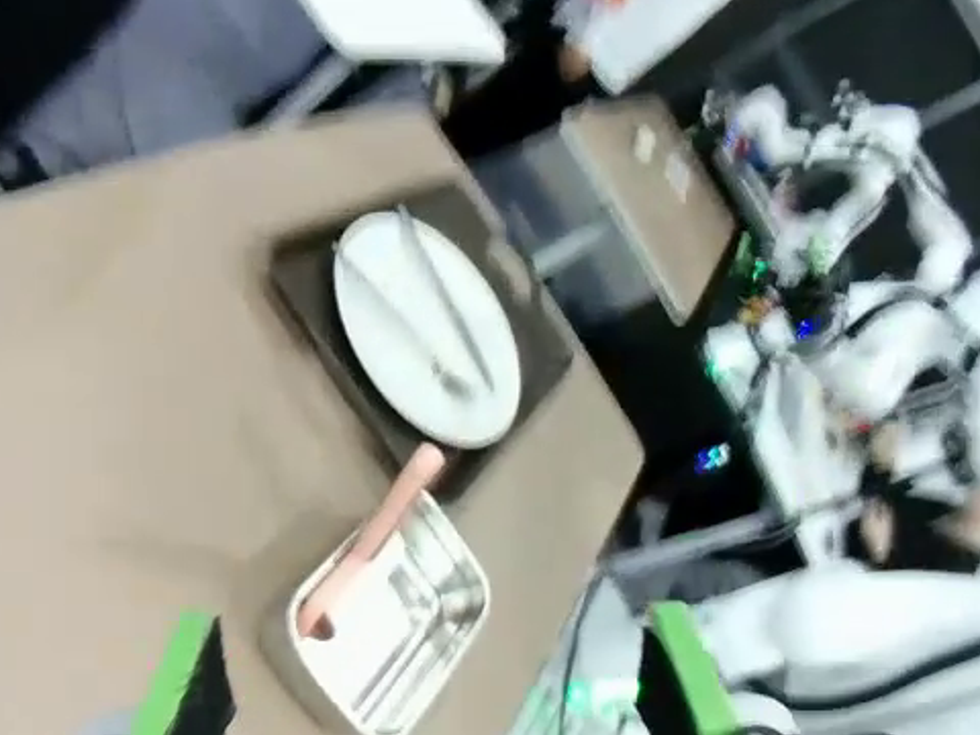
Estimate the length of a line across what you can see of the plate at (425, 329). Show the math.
True span ≈ 26.2 cm
Edge pixels: (355, 221), (500, 438)
Span in pixels = √((500 − 355)² + (438 − 221)²) = 261 px
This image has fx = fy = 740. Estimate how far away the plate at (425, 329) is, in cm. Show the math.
Distance = focal length × true span / span in pixels = 740 × 26.2 / 261 = 74.3 cm
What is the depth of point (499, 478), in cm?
75.8
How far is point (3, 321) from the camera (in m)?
0.441
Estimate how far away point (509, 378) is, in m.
0.809
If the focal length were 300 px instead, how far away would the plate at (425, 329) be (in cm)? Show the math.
Distance = focal length × true span / span in pixels = 300 × 26.2 / 261 = 30.1 cm
